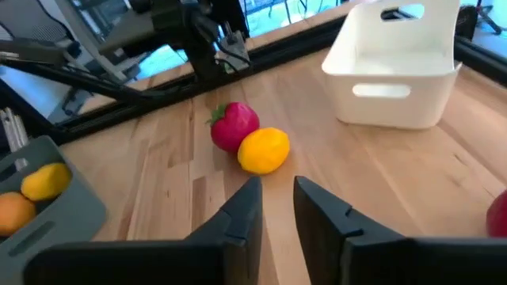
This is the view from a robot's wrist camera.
Does `assert z(the red fruit seen at (492, 221)) >= z(the yellow fruit seen at (264, 147))` pass, with z the distance along the camera's optical axis?
Answer: no
If the yellow fruit seen at (264, 147) and the red fruit seen at (492, 221) were lined up directly in front of the lens without changing how far each is from it, which would be at least partly hidden, the yellow fruit seen at (264, 147) or the red fruit seen at (492, 221)?
Answer: the yellow fruit
If the arm on the image's right takes whichever of the two is further right, which does it take, the red fruit seen at (492, 221) or the yellow fruit seen at (264, 147)?
Answer: the red fruit
Suppose the picture is spun 180°: on which side of the yellow fruit seen at (264, 147) does the red fruit seen at (492, 221) land, left or right?
Answer: left
